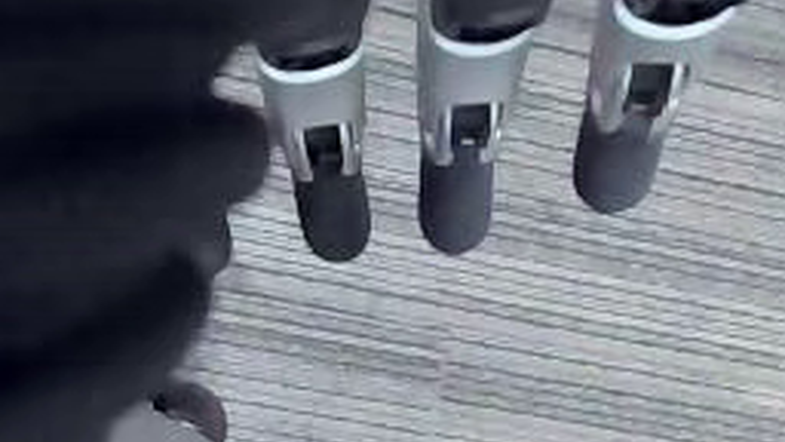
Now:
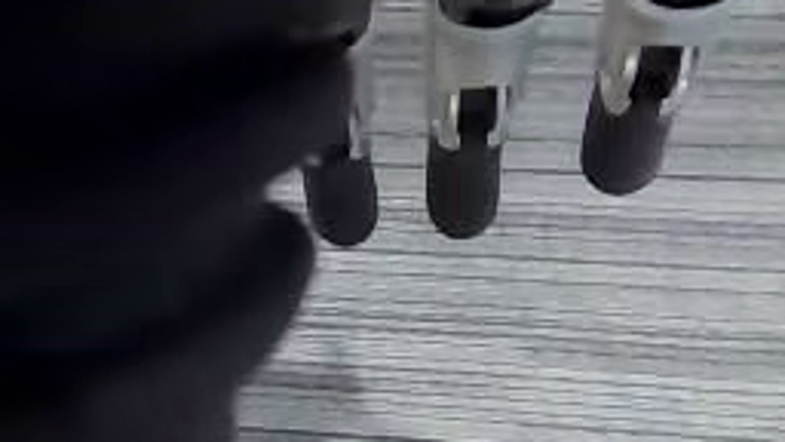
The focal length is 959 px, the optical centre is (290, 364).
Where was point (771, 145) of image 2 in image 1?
hidden
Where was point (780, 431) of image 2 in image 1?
[451, 293]
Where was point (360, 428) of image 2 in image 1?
hidden
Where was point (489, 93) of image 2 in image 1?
on the gripper
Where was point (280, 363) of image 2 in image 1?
out of view
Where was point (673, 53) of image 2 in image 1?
on the gripper
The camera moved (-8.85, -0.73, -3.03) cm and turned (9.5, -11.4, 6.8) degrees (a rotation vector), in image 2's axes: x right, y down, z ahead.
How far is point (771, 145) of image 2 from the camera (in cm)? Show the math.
In image 1: hidden, so can't triangulate
Estimated depth ≈ 61.5 cm
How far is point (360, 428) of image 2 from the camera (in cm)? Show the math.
In image 1: hidden, so can't triangulate
Estimated depth ≈ 65.2 cm
